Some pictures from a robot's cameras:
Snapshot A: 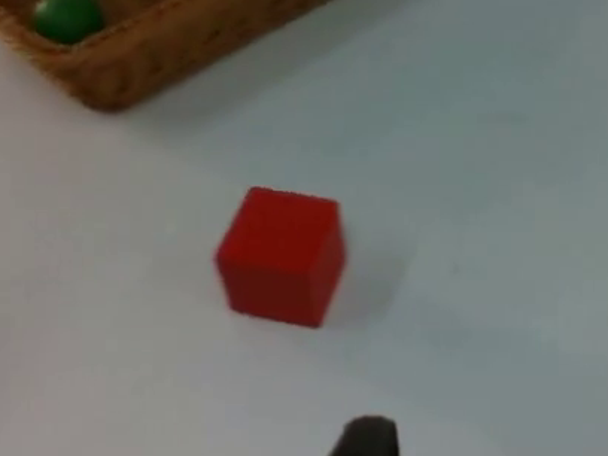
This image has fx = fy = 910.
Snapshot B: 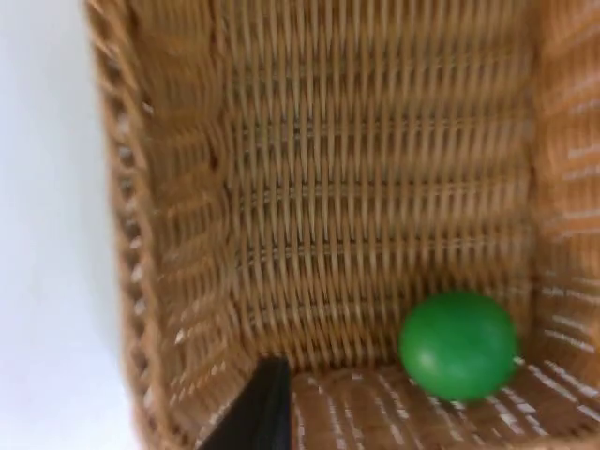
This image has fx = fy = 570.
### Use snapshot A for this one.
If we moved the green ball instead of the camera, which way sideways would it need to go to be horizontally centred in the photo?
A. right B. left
A. right

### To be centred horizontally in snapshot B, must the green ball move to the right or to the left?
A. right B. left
B. left

